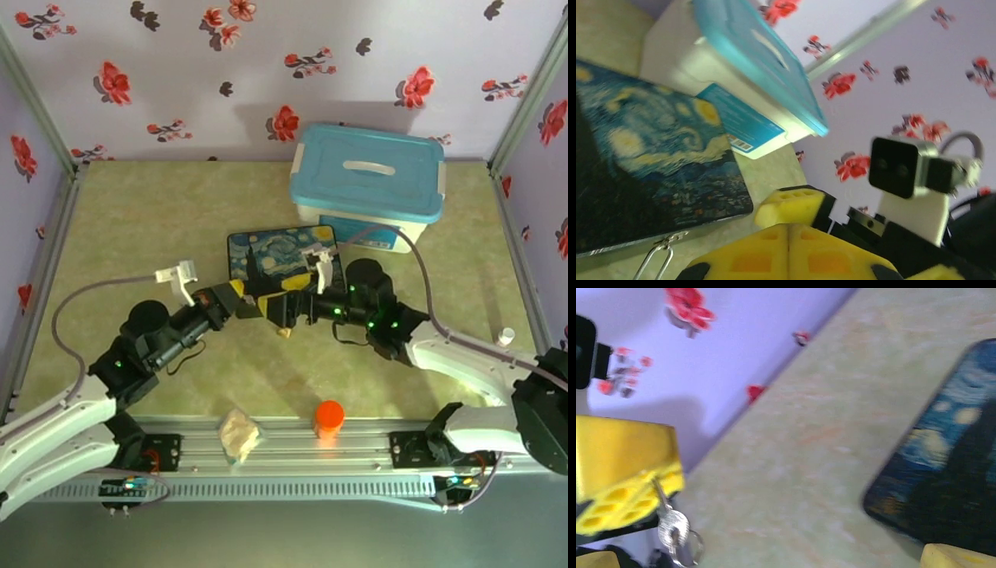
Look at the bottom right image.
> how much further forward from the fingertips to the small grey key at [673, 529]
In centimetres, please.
~2.4 centimetres.
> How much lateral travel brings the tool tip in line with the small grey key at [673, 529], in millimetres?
Left 37 millimetres.
